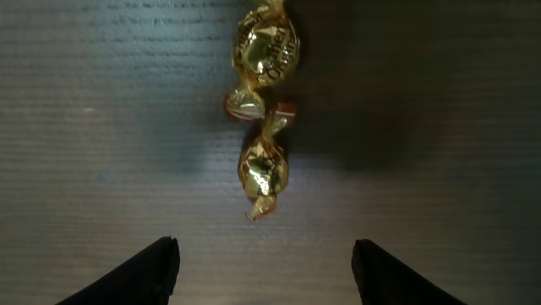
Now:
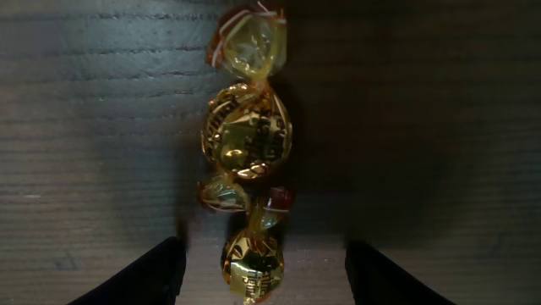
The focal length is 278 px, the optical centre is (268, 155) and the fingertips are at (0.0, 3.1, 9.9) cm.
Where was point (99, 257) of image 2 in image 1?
[134, 171]
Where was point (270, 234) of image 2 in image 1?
[278, 144]
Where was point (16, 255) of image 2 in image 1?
[68, 166]
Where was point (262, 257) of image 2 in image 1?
[272, 157]
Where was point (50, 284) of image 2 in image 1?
[91, 196]
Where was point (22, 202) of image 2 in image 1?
[80, 116]
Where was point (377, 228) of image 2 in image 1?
[365, 149]
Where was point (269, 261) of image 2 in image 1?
[277, 160]
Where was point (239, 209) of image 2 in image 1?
[257, 116]
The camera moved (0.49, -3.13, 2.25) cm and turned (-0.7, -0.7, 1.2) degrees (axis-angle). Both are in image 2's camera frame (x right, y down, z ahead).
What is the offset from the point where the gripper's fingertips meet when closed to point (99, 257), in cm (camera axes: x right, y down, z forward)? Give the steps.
Match in image 1: (134, 171)
Lens distortion: small
With the camera's turn undone = (134, 171) rotated by (0.7, 0.7, -1.2) degrees = (139, 170)
Shift in y = 170 - 257 = -87 px
Pixels from centre = 170 - 155 = 15 px
Depth = (focal length × move down - pixels from centre × move ahead) / shift = (278 × (-3.13) - 15 × 2.25) / (-87) = (-870.14 - 33.75) / (-87) = -903.89 / (-87) = 10.4 cm
Right of the camera = (x - centre x) × depth / focal length = (99 - 268) × 10.4 / 278 = -6.3 cm
Down from the camera = (y - centre y) × depth / focal length = (257 - 155) × 10.4 / 278 = 3.8 cm
Offset = (right, down, depth) - fingertips = (-6.3, 3.8, 10.4) - (0.0, 3.1, 9.9) = (-6.3, 0.7, 0.5) cm
Between the fingers? no
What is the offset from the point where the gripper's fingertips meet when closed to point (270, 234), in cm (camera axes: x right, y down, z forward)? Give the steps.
Match in image 1: (278, 144)
Lens distortion: small
With the camera's turn undone = (278, 144) rotated by (0.7, 0.7, -1.2) degrees = (281, 140)
Shift in y = 140 - 234 = -94 px
Pixels from centre = 140 - 155 = -15 px
Depth = (focal length × move down - pixels from centre × move ahead) / shift = (278 × (-3.13) - (-15) × 2.25) / (-94) = (-870.14 - (-33.75)) / (-94) = -836.39 / (-94) = 8.9 cm
Right of the camera = (x - centre x) × depth / focal length = (270 - 268) × 8.9 / 278 = 0.1 cm
Down from the camera = (y - centre y) × depth / focal length = (234 - 155) × 8.9 / 278 = 2.5 cm
Offset = (right, down, depth) - fingertips = (0.1, 2.5, 8.9) - (0.0, 3.1, 9.9) = (0.1, -0.6, -1.0) cm
Between the fingers? yes
